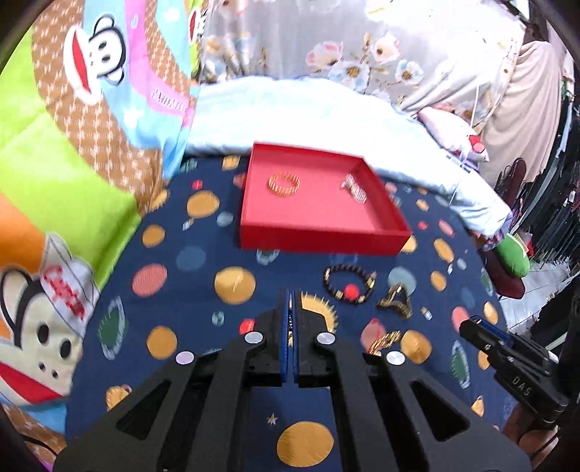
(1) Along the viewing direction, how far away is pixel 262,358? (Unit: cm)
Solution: 7.1 cm
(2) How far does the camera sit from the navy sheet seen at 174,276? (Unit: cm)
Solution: 24.0 cm
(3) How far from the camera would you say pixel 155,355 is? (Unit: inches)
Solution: 6.8 in
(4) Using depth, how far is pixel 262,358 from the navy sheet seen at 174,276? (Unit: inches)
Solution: 8.4 in
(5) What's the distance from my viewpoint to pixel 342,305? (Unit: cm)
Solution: 25.5 cm
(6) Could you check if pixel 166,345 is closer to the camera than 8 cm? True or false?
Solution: false
